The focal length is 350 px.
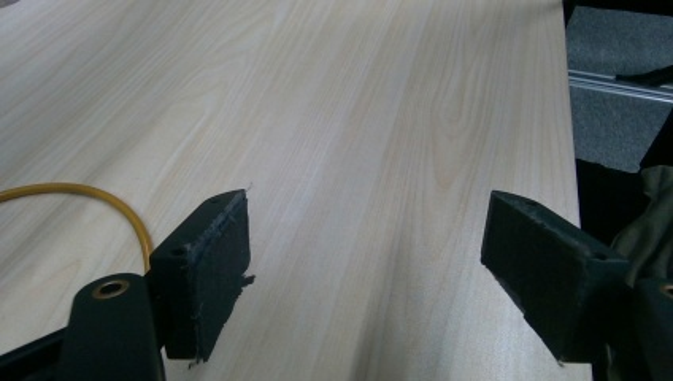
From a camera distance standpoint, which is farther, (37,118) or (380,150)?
(37,118)

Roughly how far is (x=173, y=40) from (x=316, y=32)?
11.8cm

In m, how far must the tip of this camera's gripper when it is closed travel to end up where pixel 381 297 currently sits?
0.062

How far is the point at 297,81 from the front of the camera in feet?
0.810

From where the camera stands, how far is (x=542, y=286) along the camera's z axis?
7.8 cm

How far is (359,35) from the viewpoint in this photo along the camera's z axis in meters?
0.277

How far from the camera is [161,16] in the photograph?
305 millimetres

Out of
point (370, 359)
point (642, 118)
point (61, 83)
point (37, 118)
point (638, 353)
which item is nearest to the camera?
point (638, 353)

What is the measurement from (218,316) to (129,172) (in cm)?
16.4

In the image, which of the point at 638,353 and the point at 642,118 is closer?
the point at 638,353

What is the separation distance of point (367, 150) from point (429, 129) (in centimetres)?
4.3

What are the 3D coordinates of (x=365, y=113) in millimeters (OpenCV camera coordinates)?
(19, -51, 227)

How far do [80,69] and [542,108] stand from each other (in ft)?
1.107

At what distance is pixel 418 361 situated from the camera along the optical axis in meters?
0.143

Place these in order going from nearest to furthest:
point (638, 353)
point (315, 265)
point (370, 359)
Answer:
point (638, 353) < point (370, 359) < point (315, 265)

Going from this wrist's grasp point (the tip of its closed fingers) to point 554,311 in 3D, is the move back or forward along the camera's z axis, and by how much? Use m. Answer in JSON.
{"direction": "back", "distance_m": 0.039}

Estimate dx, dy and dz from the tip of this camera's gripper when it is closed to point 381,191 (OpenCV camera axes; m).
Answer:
(0.015, -0.007, 0.078)

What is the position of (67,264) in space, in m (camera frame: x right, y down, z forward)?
(-0.136, 0.037, 0.172)

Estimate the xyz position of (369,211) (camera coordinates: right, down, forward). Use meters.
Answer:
(0.017, 0.011, 0.184)

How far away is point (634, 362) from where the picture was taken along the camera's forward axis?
6.1cm

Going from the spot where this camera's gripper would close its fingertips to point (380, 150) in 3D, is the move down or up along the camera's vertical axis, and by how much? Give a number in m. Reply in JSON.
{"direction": "up", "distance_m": 0.032}

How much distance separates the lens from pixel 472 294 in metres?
0.157

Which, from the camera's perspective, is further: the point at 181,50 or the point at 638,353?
the point at 181,50

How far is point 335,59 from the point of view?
260 millimetres

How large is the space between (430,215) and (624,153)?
120.6 cm

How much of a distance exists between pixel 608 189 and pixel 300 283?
1.086 feet

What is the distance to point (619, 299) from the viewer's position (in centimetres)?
6.7
